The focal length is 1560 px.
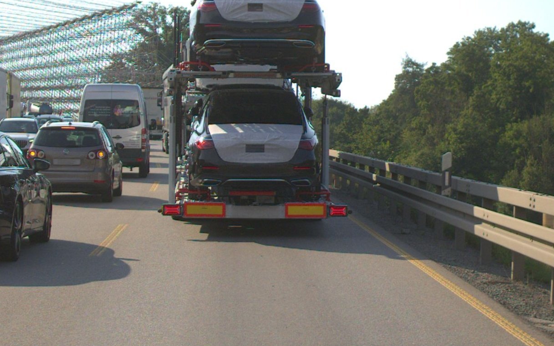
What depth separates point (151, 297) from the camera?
1386cm

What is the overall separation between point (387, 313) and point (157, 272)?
3.93m

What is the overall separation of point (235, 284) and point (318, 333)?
335cm

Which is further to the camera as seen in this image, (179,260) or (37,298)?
(179,260)

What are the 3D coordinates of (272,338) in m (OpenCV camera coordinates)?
(-0.03, 1.19, 11.28)

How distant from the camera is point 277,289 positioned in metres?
14.7

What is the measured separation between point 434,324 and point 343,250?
710 centimetres

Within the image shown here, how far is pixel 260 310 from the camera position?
13040mm

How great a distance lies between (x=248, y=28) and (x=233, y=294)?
23.6 ft

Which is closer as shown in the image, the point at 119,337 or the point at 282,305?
the point at 119,337

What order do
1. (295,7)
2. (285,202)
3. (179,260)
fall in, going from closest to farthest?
1. (179,260)
2. (295,7)
3. (285,202)

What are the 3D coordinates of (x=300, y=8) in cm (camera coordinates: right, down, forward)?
(31, -217, 2070)

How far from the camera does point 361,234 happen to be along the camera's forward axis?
71.8ft

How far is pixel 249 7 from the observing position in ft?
67.8

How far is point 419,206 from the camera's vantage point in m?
26.2

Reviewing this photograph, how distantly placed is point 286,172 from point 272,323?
10533 millimetres

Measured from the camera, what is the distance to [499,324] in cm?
1222

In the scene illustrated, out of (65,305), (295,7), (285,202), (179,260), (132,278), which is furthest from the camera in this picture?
(285,202)

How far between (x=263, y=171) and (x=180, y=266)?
13.1 ft

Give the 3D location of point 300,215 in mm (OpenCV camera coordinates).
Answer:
(317, 563, 20903)

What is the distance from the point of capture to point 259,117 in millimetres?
20960

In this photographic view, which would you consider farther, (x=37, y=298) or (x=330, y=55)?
(x=330, y=55)

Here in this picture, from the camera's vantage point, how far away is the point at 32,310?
12780mm
